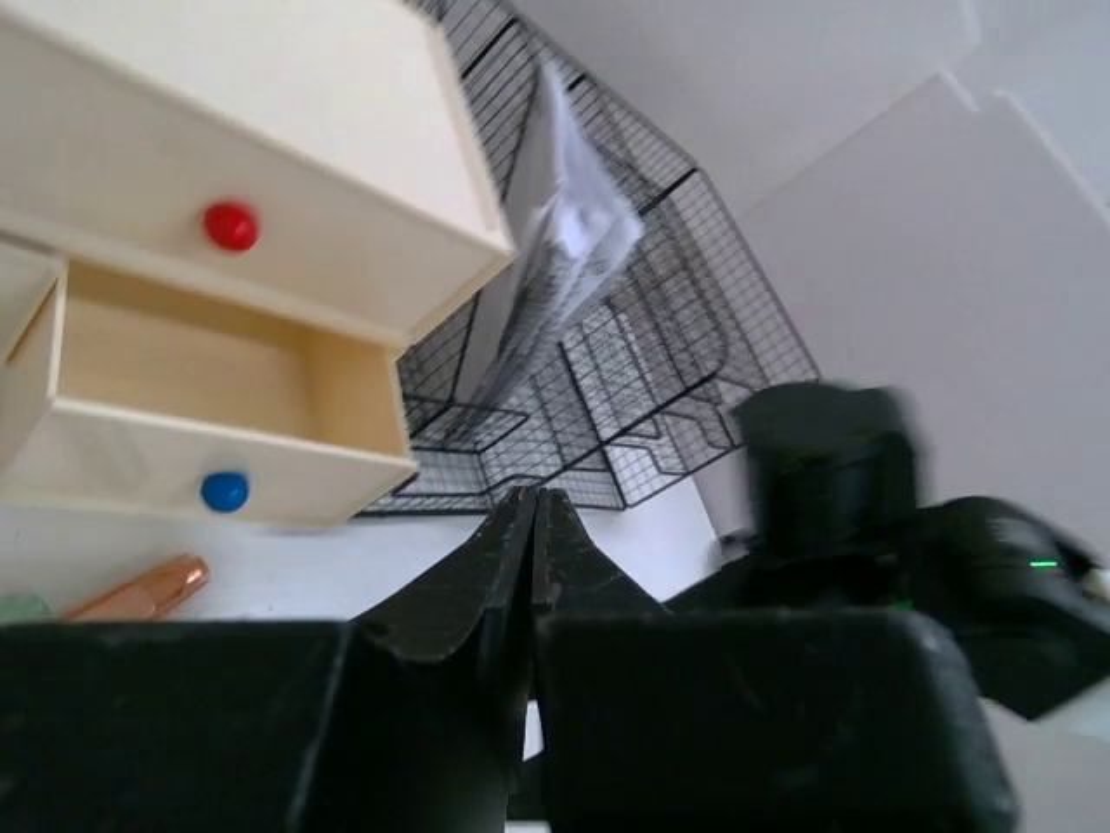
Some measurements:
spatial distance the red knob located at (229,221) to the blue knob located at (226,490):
109 millimetres.
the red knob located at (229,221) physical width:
18 millimetres.
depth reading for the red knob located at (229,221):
243 millimetres.
